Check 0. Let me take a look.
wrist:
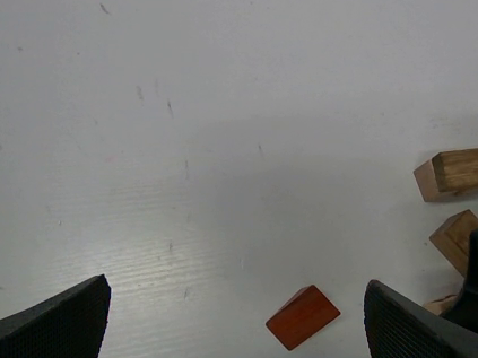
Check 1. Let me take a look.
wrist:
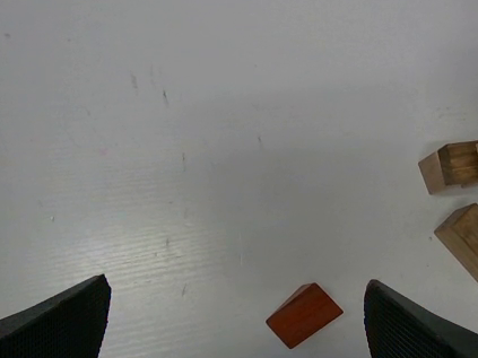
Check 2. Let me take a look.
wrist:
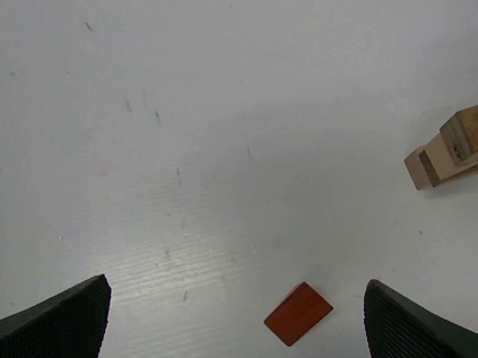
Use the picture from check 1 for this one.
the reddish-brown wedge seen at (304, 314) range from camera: 32.5 centimeters
